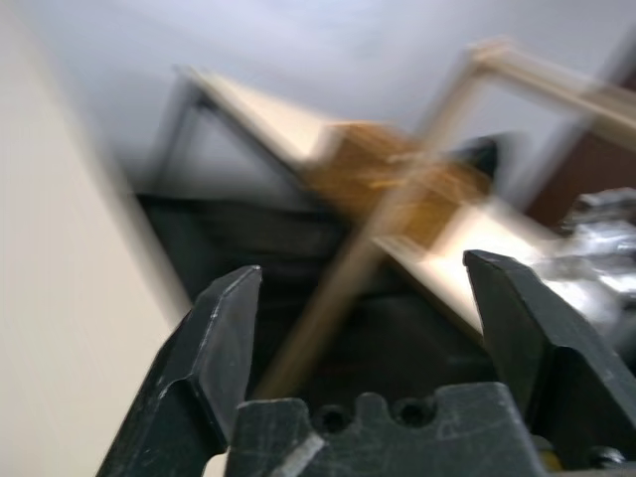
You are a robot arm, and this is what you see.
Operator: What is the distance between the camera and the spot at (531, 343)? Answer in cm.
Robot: about 7.2 centimeters
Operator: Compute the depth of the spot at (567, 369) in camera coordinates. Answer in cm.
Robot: about 6.7 centimeters
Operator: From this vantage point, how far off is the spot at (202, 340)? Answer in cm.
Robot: about 7.3 centimeters
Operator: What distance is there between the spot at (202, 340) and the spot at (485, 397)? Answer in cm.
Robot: about 5.0 centimeters
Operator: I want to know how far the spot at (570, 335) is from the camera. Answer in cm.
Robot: about 6.8 centimeters
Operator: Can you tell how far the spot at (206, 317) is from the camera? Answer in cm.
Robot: about 7.9 centimeters
